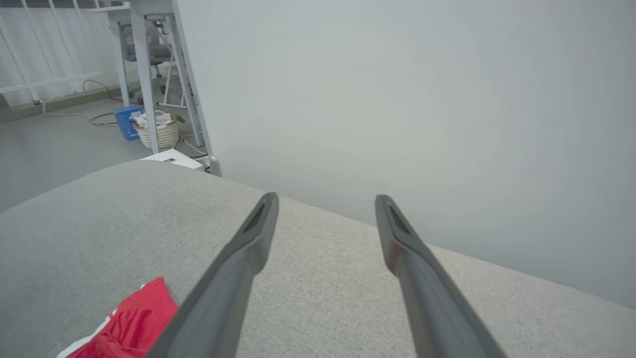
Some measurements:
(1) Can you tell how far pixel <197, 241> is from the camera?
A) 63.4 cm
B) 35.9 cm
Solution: B
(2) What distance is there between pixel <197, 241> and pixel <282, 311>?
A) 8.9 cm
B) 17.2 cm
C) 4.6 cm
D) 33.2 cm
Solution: B
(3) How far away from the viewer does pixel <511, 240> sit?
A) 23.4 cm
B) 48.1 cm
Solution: B
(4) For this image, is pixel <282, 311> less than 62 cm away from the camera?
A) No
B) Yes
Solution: B
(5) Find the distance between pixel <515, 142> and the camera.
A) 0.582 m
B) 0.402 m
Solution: B
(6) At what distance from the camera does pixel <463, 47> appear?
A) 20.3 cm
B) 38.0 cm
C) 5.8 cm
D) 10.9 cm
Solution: B
